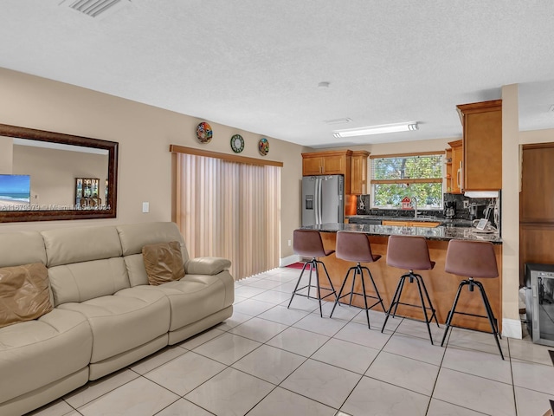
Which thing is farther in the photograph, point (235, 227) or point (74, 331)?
point (235, 227)

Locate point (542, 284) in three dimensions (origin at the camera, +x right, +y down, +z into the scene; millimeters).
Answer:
(2525, 729, 3027)

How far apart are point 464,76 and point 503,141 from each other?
770 millimetres

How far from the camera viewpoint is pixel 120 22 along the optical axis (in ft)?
6.90

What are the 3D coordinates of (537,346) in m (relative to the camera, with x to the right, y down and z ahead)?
(2.39, 1.27, 2.92)

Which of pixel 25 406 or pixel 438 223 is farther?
pixel 438 223

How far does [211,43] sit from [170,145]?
6.59 ft

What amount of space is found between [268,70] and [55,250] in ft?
8.10

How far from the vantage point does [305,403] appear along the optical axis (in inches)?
83.4

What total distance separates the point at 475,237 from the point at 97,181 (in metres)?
4.02

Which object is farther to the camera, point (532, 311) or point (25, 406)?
point (532, 311)

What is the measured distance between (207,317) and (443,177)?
505cm

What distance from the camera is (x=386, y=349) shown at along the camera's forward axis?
113 inches

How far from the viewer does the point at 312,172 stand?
22.1 feet

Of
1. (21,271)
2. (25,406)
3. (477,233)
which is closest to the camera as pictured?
(25,406)

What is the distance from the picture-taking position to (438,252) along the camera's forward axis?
11.4 feet

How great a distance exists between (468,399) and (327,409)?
98 cm

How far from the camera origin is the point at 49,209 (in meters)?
3.04

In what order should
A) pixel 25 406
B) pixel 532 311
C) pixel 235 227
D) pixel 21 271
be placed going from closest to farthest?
pixel 25 406 → pixel 21 271 → pixel 532 311 → pixel 235 227

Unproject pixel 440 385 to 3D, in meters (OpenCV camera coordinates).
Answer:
(1.19, 1.29, 2.32)

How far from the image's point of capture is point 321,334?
320cm

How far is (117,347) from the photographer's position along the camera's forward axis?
7.88ft

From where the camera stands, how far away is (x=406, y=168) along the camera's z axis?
6.43 m
